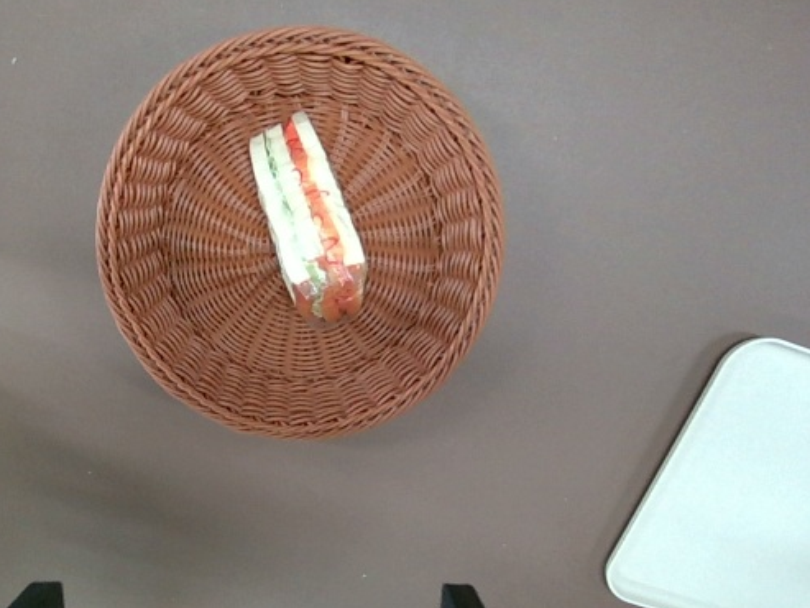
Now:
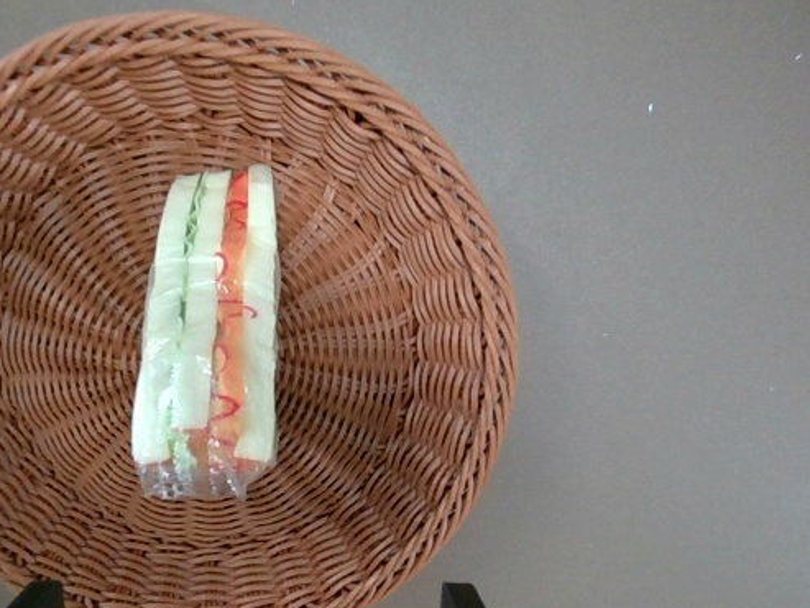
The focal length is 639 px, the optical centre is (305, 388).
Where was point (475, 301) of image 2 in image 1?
[455, 142]
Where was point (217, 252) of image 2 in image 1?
[293, 168]
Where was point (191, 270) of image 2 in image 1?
[282, 184]
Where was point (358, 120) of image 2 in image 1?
[347, 61]
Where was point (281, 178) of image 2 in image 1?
[311, 116]
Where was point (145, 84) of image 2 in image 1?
[216, 90]
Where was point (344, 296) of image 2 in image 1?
[375, 176]
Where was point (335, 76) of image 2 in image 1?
[325, 40]
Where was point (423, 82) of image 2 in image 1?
[378, 22]
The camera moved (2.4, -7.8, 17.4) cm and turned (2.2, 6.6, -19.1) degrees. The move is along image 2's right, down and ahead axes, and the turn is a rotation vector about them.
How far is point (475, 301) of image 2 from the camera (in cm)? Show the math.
In image 1: (455, 142)
Lens distortion: small
Without the rotation = (455, 142) rotated by (-2.2, -6.6, 19.1) degrees = (444, 223)
Disparity in y = 223 − 301 = -78 px
Pixels from centre = 223 − 388 = -165 px
Depth = (focal length × move down − pixels from centre × move ahead) / disparity = (639 × (-7.8) − (-165) × 17.4) / (-78) = (-4984.2 − (-2871)) / (-78) = -2113.2 / (-78) = 27.1 cm
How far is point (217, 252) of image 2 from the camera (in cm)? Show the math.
In image 1: (293, 168)
Lens distortion: small
Without the rotation = (293, 168) rotated by (-2.2, -6.6, 19.1) degrees = (289, 190)
Disparity in x = 289 − 217 = 72 px
Pixels from centre = 289 − 305 = -16 px
Depth = (focal length × move right − pixels from centre × move ahead) / disparity = (639 × 2.4 − (-16) × 17.4) / 72 = (1533.6 − (-278.4)) / 72 = 1812 / 72 = 25.2 cm
